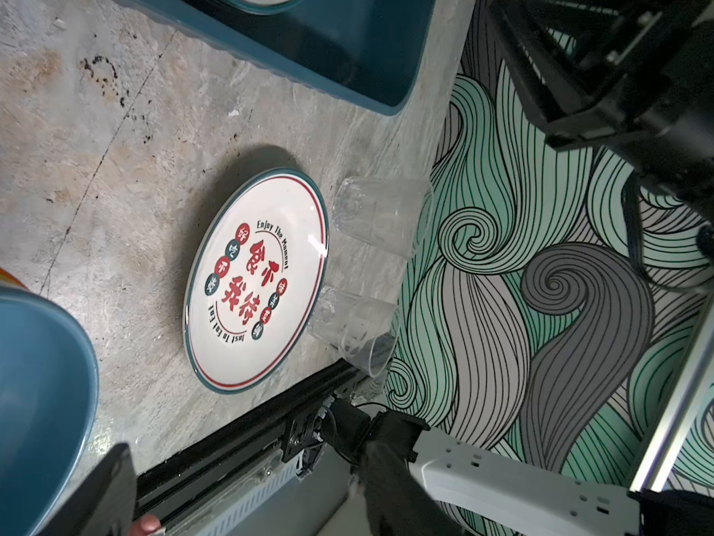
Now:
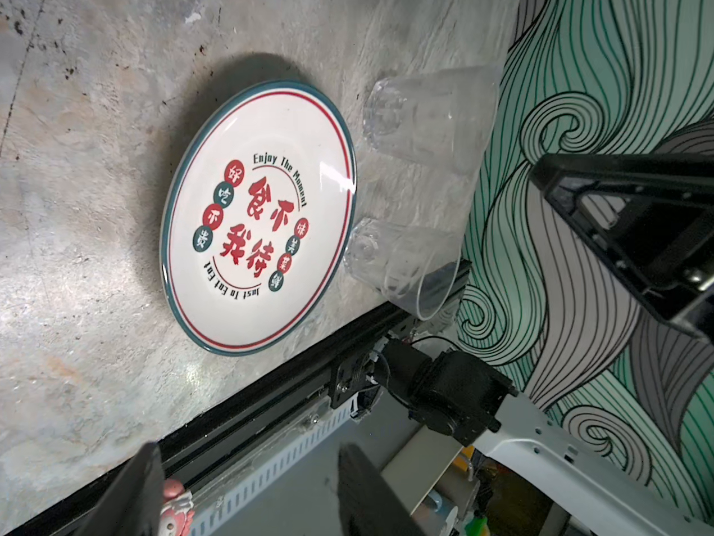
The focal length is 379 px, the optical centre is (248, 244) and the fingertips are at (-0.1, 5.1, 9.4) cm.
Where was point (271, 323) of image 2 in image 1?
[249, 368]
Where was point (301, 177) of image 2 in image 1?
[287, 244]
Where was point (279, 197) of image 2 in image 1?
[270, 258]
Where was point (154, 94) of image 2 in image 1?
[198, 163]
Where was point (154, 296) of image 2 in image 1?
[166, 330]
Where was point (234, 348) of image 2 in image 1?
[221, 386]
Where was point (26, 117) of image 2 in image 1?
[110, 167]
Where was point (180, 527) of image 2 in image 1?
out of view
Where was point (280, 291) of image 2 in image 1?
[259, 340]
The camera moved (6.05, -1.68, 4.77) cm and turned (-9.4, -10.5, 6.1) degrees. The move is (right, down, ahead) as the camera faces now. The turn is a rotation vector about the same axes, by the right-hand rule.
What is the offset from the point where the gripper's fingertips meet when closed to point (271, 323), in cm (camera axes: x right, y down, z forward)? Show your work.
In image 1: (249, 368)
Lens distortion: small
Corrected for the turn = (249, 368) rotated by (9.4, 10.5, -6.1) degrees = (328, 299)
Parallax in x = 328 - 271 = 57 px
Pixels from centre = 328 - 248 = 80 px
Depth = (focal length * move right - pixels from centre * move ahead) / parallax = (379 * 6.05 - 80 * 4.77) / 57 = (2292.95 - 381.6) / 57 = 1911.35 / 57 = 33.5 cm
Right of the camera: about 2.0 cm
Down from the camera: about 6.6 cm
Offset = (right, down, depth) - fingertips = (2.0, 6.6, 33.5) - (-0.1, 5.1, 9.4) = (2.1, 1.5, 24.1) cm
Would the fingertips close on that exact spot? no
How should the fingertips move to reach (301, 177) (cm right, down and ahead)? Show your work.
In image 1: (287, 244)
Lens distortion: small
Corrected for the turn = (287, 244) rotated by (9.4, 10.5, -6.1) degrees = (357, 172)
Parallax in x = 357 - 301 = 56 px
Pixels from centre = 357 - 248 = 109 px
Depth = (focal length * move right - pixels from centre * move ahead) / parallax = (379 * 6.05 - 109 * 4.77) / 56 = (2292.95 - 519.93) / 56 = 1773.02 / 56 = 31.7 cm
Right of the camera: about 4.4 cm
Down from the camera: about -5.2 cm
Offset = (right, down, depth) - fingertips = (4.4, -5.2, 31.7) - (-0.1, 5.1, 9.4) = (4.5, -10.3, 22.3) cm
Would the fingertips close on that exact spot? no
